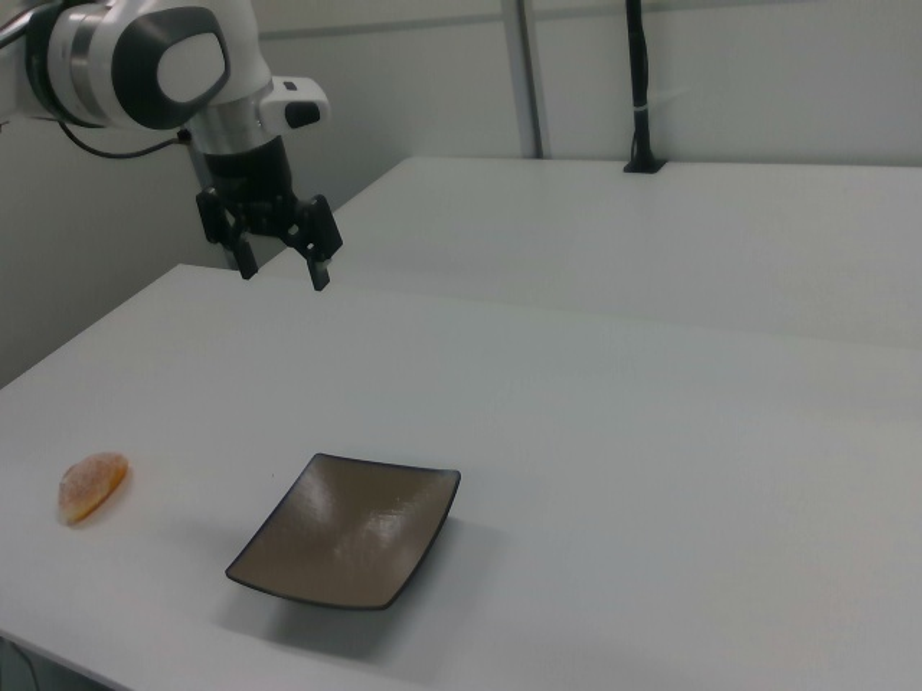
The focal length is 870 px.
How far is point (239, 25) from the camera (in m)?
0.74
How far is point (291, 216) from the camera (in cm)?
86.0
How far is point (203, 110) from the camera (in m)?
0.77
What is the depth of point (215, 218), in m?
0.91
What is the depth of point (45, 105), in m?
0.72
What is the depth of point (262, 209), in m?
0.87
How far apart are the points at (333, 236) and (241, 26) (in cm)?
21.8
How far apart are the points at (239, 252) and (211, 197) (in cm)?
6.6
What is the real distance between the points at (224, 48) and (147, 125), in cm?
9.4
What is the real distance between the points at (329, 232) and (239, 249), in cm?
11.5
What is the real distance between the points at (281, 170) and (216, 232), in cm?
12.3
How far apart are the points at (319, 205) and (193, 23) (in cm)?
21.1
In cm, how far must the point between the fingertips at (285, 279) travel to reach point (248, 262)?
4.6
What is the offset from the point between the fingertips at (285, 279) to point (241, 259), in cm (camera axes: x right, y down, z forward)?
-4.6, -2.1, -0.6
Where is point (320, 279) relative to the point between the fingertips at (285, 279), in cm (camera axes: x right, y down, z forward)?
4.2, 0.2, -3.2
